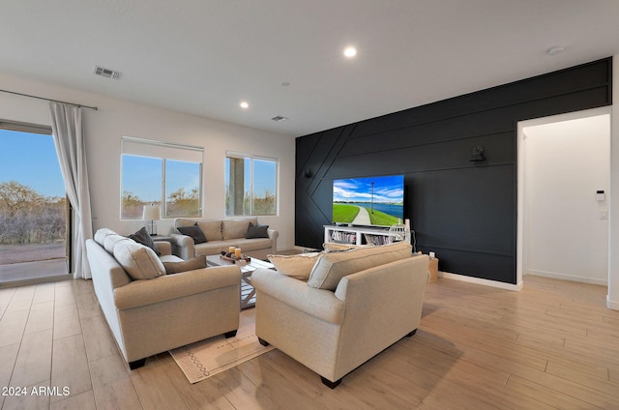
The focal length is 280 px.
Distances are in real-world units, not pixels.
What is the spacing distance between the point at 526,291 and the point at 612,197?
151cm

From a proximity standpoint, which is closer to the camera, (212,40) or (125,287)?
(125,287)

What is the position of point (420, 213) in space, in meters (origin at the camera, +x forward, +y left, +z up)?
(4.91, -1.91, -0.14)

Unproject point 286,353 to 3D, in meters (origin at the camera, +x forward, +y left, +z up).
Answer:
(2.08, 0.17, -1.09)

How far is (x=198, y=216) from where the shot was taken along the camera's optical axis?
5664 mm

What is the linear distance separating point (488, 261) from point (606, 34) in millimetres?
2866

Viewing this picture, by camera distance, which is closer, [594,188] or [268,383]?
[268,383]

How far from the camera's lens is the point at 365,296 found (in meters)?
1.84

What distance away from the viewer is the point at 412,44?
9.80 feet

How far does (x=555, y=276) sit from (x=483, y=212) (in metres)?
1.78

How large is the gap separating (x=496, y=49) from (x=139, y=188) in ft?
18.2

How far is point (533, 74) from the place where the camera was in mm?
3695

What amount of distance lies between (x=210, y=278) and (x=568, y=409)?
2444 millimetres

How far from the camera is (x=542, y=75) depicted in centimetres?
370

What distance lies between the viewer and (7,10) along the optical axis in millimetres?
2492

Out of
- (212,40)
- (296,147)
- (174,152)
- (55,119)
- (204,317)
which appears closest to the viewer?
(204,317)

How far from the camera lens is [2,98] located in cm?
380

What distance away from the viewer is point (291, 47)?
306 centimetres

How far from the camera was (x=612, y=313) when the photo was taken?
122 inches

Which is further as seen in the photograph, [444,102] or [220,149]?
[220,149]

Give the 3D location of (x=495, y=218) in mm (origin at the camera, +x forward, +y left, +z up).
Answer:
(4090, -2679, -188)

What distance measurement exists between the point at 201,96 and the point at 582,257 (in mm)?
6403

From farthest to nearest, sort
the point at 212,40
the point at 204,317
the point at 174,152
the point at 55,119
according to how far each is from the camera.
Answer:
the point at 174,152 > the point at 55,119 > the point at 212,40 > the point at 204,317
